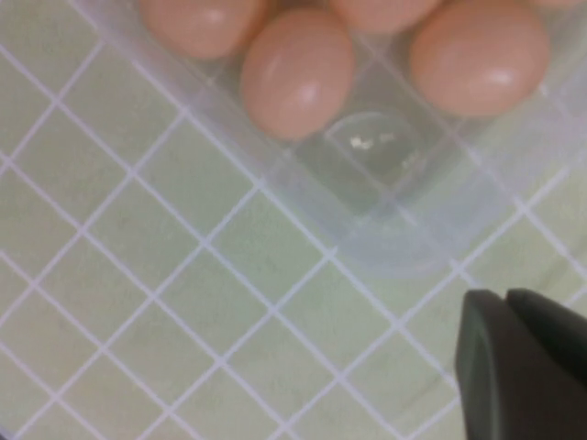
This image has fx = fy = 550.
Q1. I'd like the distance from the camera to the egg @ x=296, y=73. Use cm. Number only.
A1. 22.3

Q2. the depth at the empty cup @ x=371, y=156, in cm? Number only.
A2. 26.2

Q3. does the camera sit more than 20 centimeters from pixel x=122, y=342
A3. Yes.

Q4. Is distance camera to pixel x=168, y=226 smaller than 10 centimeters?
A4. No.

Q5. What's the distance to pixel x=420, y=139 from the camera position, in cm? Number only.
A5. 25.8

